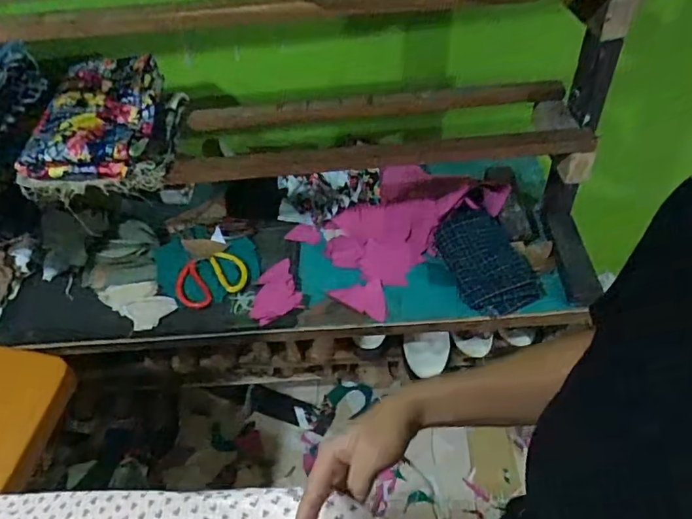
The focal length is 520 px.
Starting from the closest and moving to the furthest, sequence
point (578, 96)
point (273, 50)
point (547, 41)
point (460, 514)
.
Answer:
point (578, 96) → point (273, 50) → point (547, 41) → point (460, 514)

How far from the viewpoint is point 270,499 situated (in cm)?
43.2

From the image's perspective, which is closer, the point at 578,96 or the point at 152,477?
the point at 578,96

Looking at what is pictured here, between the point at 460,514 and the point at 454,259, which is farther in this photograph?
the point at 460,514

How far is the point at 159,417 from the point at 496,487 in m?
0.90

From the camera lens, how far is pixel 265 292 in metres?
0.93

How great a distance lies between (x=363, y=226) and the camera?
1032mm

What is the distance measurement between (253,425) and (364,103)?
3.053 feet

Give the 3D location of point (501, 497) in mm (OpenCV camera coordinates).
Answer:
(383, 584, 1277)

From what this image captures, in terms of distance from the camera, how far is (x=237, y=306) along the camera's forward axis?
0.92m

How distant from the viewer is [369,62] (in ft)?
3.61

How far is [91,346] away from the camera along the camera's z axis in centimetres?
92.2

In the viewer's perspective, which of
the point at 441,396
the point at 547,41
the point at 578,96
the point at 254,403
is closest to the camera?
the point at 441,396

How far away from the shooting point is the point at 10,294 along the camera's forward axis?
988mm

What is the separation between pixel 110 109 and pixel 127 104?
30 millimetres

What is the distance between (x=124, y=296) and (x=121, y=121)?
316mm

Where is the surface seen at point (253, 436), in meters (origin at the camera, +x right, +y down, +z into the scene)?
(-0.249, 0.477, 1.397)

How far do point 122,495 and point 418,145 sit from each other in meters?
0.59

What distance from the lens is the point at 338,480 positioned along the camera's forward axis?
0.42 m

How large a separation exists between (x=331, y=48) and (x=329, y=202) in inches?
11.86

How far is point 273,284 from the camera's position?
3.087 feet

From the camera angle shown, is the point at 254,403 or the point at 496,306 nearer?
the point at 496,306

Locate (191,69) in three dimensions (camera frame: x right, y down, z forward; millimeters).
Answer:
(-294, -361, 989)
